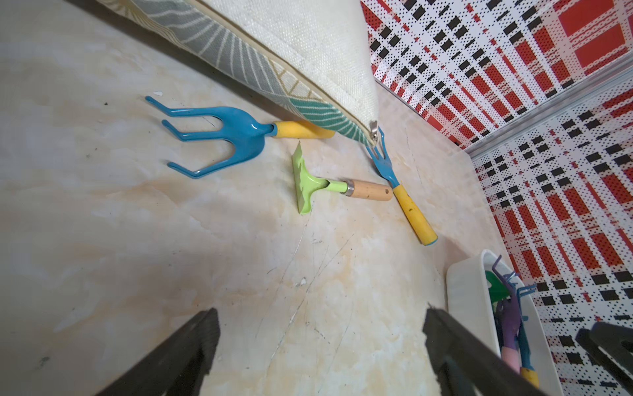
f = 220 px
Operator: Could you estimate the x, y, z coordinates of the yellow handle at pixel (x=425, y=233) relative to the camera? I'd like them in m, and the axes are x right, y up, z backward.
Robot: (0.169, -0.056, -0.356)
